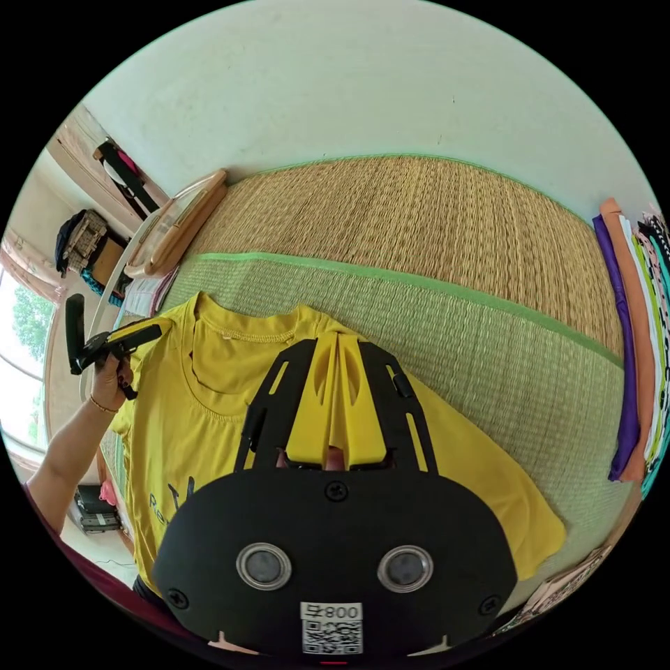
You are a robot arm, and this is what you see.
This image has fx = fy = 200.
Tell me how far into the scene the spot at (336, 198) sits, measured from the camera. Tell me briefly.
Answer: Roughly 237 mm from the viewpoint.
Please compare the spot at (165, 286) and the spot at (270, 356) and say which is nearer to the camera. Tell me briefly.
Answer: The spot at (270, 356), by the look of it.
Compute the depth of the spot at (209, 227) in camera coordinates. Tell me briefly.
Answer: I'd say 335 mm.
Estimate depth: the spot at (382, 242). Tell me briefly.
Answer: Roughly 195 mm.
